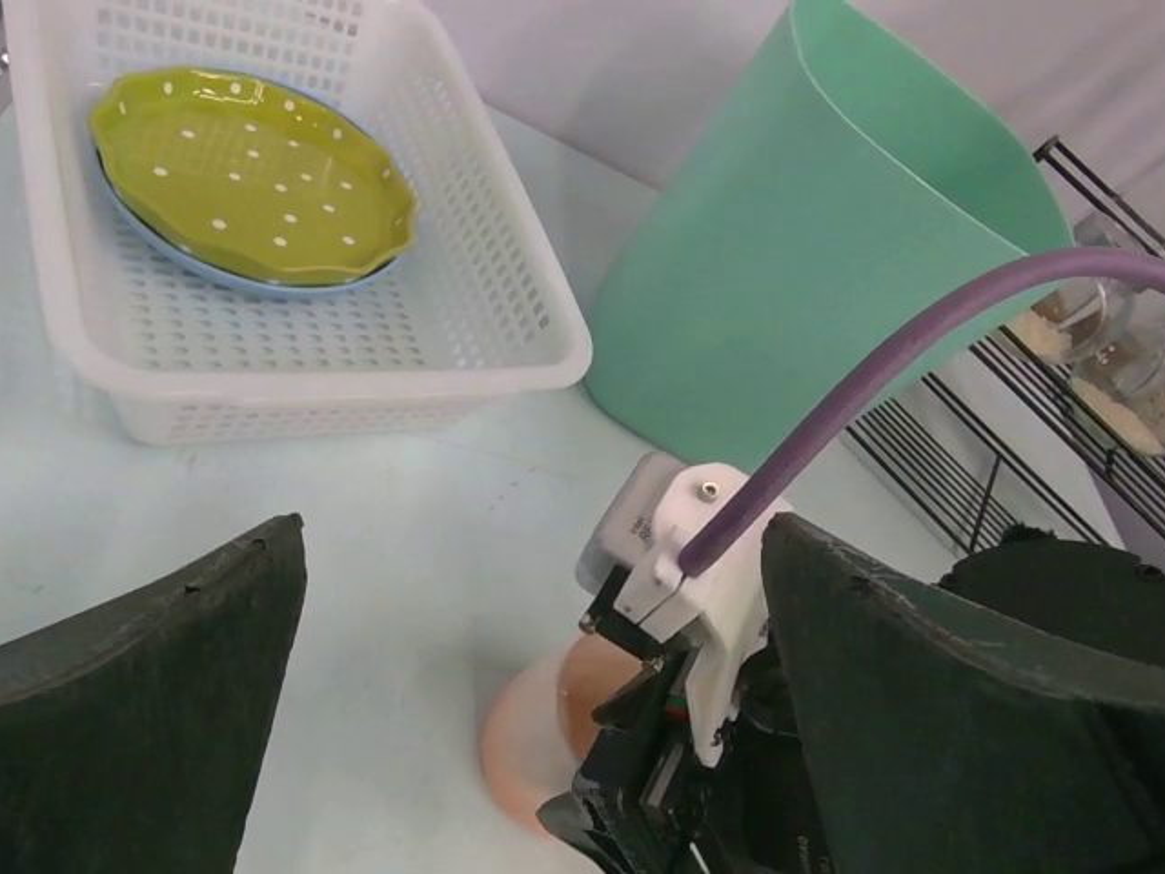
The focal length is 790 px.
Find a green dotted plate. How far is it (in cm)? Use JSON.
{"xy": [243, 168], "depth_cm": 49.6}
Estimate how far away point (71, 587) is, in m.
0.35
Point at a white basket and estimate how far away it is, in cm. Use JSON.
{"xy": [264, 346], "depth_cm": 45.9}
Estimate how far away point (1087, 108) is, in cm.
71.8
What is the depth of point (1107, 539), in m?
0.84
